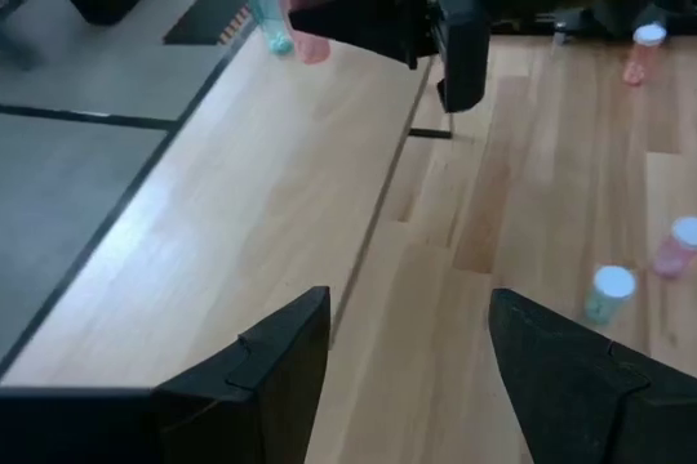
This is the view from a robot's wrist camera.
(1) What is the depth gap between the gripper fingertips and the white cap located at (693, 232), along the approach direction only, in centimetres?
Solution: 19.6 centimetres
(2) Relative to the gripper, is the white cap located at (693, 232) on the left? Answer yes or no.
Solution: No
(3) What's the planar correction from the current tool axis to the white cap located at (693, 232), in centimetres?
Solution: Right by 22.3 centimetres / down by 4.8 centimetres
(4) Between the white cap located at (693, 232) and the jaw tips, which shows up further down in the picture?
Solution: The jaw tips
